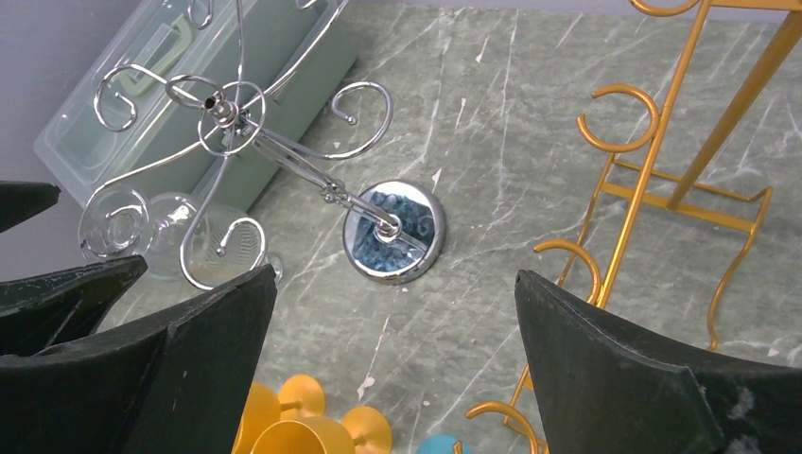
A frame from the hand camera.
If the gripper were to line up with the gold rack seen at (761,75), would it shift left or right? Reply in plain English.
To line up with the gold rack seen at (761,75), the gripper must shift right.

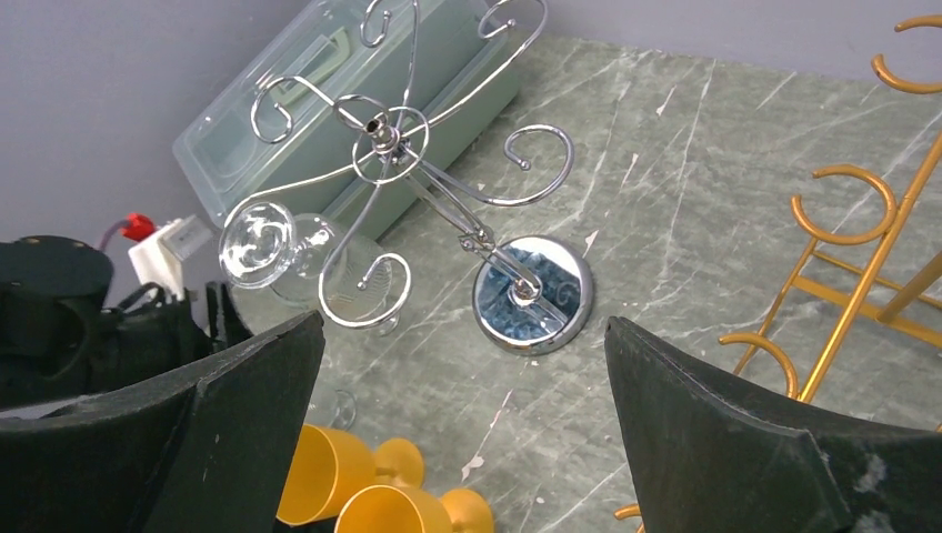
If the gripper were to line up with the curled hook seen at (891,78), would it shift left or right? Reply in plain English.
To line up with the curled hook seen at (891,78), the gripper must shift right.

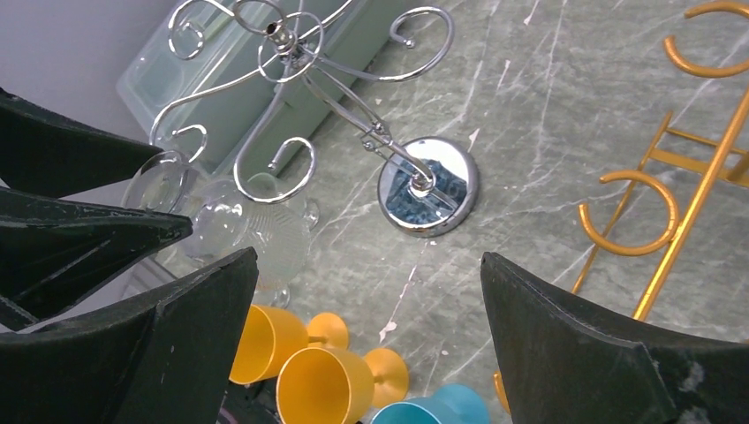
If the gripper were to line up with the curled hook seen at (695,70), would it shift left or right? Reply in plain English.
To line up with the curled hook seen at (695,70), the gripper must shift right.

